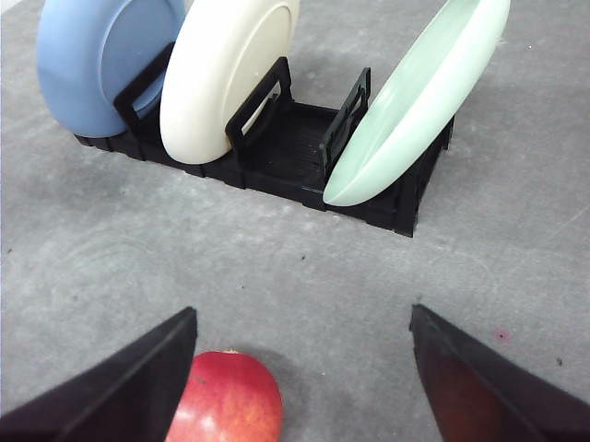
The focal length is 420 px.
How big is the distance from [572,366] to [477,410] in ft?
0.79

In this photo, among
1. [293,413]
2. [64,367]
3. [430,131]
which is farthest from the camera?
[64,367]

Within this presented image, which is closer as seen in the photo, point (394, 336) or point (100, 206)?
point (394, 336)

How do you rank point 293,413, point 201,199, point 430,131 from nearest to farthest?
1. point 430,131
2. point 293,413
3. point 201,199

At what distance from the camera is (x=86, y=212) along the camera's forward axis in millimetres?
430

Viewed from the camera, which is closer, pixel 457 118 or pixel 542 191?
pixel 542 191

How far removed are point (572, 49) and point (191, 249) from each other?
1.494ft

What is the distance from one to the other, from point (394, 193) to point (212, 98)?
15.9cm

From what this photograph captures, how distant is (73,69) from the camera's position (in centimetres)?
35.6

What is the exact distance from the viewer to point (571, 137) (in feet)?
1.26

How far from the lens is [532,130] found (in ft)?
1.30

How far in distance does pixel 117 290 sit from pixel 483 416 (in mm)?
347

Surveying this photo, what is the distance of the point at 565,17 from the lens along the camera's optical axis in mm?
489

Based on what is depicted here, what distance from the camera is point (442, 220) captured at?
0.35m

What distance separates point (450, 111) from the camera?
0.779 feet

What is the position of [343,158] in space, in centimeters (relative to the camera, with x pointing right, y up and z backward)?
(3.5, 5.3, -36.4)

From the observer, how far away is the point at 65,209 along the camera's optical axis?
43.7 centimetres

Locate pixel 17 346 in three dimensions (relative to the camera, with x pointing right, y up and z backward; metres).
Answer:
(-0.239, -0.107, -0.351)

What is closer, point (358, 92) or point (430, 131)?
point (430, 131)

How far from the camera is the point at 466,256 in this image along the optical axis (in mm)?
332

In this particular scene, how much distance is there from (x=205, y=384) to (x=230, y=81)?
0.707 feet

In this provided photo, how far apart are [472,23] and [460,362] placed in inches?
7.53

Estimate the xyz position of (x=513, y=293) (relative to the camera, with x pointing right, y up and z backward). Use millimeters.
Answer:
(155, -54, -308)
